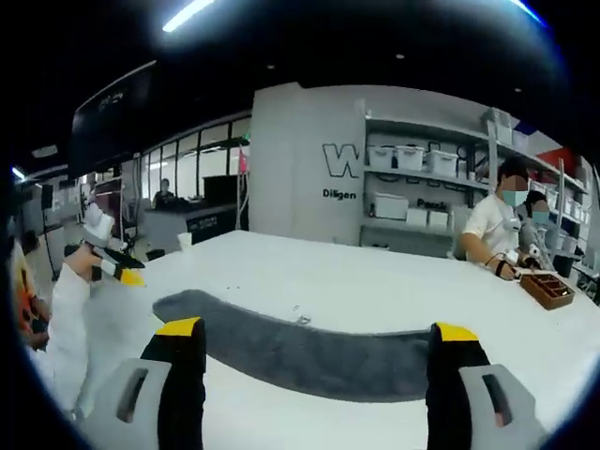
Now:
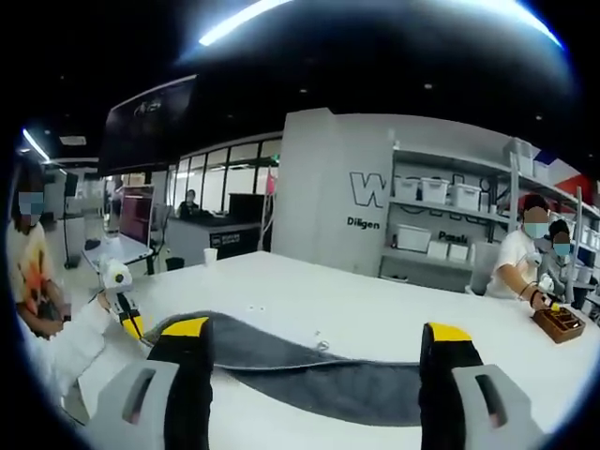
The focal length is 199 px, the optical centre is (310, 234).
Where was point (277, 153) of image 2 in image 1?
[247, 132]
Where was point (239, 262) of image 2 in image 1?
[217, 243]
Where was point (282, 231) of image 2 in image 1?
[259, 209]
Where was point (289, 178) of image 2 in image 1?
[261, 156]
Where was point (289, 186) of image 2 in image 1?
[261, 163]
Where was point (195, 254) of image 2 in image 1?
[171, 241]
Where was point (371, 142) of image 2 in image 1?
[343, 114]
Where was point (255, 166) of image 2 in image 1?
[226, 147]
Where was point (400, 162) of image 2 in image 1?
[373, 131]
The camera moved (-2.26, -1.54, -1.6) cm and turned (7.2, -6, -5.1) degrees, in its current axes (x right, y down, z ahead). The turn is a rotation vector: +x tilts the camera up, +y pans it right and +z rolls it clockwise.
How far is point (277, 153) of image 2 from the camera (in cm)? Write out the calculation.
In image 1: (247, 132)
Lens distortion: too large to triangulate
Estimated depth ≈ 366.0 cm
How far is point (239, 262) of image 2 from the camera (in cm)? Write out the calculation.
In image 1: (217, 243)
Lens distortion: too large to triangulate
Estimated depth ≈ 103.9 cm
